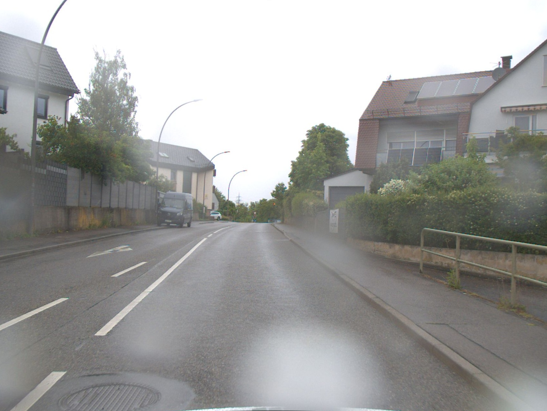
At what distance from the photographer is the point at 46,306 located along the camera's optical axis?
329 inches

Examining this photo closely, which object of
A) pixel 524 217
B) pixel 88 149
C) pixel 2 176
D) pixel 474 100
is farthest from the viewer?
pixel 474 100

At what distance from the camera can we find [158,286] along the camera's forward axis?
34.9 ft

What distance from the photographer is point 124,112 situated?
1967 inches

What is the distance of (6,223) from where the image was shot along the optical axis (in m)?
19.1

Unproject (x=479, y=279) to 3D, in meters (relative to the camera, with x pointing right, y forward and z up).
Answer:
(4.77, 12.83, -1.62)

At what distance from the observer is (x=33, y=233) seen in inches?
820

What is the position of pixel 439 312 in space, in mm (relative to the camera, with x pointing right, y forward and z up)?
(2354, 7875, -1442)

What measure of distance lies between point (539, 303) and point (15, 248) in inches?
582

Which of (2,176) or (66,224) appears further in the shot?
(66,224)

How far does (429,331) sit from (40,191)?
63.4 ft

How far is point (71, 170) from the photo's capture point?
25729 mm

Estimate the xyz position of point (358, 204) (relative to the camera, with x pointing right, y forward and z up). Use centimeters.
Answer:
(288, 1877, 4)

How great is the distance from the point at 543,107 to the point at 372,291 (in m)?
24.6

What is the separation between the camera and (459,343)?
5990 millimetres

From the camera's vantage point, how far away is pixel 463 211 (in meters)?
13.7

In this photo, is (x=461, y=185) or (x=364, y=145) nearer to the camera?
(x=461, y=185)

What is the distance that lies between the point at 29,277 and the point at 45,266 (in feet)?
6.84

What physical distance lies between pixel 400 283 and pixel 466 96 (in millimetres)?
27443

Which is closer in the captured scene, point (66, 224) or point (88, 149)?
point (66, 224)

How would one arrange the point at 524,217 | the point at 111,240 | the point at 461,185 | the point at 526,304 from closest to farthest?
1. the point at 526,304
2. the point at 524,217
3. the point at 461,185
4. the point at 111,240

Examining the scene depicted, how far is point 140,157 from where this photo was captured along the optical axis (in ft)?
130

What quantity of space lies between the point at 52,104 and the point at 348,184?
20062 mm
